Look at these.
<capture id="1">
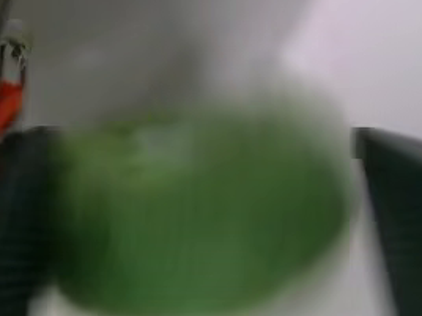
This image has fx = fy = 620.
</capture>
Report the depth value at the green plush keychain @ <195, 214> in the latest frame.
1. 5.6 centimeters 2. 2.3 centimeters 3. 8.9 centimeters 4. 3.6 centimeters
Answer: 3
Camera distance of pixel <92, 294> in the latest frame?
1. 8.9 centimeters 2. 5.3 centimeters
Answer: 1
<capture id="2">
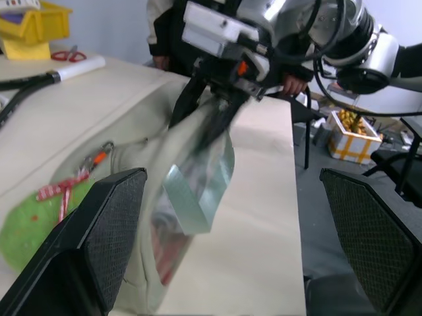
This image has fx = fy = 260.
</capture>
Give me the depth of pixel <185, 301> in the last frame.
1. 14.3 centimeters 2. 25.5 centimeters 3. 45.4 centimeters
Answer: 2
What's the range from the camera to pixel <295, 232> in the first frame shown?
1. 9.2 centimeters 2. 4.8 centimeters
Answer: 1
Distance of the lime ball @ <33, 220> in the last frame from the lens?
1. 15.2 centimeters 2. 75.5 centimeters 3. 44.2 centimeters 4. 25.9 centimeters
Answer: 1
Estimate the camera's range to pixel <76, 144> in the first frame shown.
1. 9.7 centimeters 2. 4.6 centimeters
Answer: 1
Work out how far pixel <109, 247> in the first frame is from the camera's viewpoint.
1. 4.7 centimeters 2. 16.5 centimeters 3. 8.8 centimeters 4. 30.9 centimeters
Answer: 3
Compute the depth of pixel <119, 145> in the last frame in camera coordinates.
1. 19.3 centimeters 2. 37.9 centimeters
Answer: 1
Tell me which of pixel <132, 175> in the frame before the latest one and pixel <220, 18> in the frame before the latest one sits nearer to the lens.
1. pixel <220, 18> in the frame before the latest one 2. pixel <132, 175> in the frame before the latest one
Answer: 2
